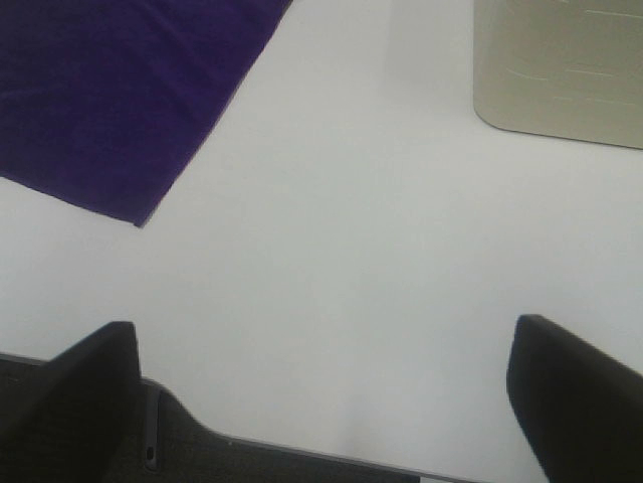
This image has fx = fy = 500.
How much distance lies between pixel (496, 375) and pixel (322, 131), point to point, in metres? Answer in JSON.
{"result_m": 0.241}
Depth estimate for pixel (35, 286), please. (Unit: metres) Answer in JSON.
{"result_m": 0.353}
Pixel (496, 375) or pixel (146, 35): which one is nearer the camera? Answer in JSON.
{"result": "pixel (496, 375)"}
